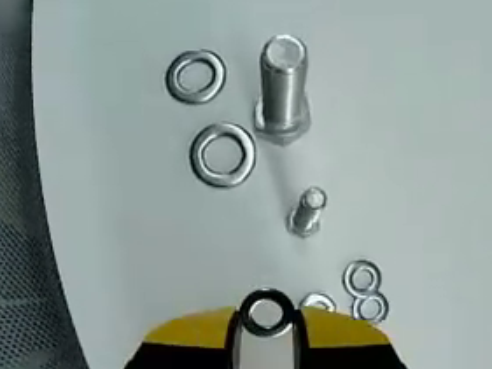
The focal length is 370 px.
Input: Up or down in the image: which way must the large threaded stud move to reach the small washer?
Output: down
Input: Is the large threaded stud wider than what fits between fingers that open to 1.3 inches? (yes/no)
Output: No.
